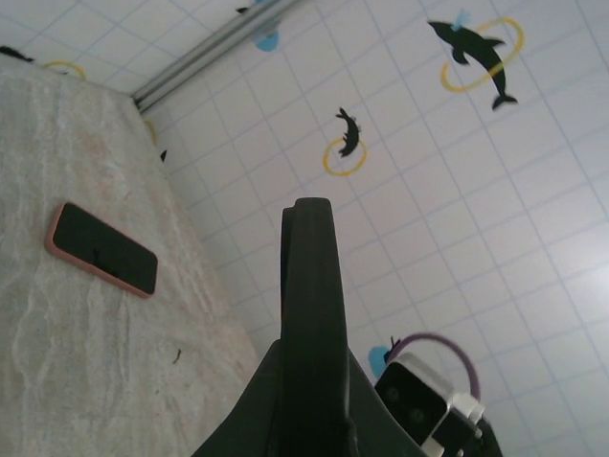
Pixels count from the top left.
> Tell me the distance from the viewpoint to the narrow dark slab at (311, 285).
Approximately 7.6 centimeters.
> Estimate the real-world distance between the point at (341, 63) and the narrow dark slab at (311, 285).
I'd say 65.4 centimeters.
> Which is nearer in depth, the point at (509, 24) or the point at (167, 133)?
It's the point at (509, 24).
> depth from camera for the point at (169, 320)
I'd estimate 52.0 centimeters.
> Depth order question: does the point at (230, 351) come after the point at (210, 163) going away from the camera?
No.
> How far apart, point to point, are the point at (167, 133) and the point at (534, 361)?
roughly 79.7 centimeters
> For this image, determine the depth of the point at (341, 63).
Around 65.4 centimeters.
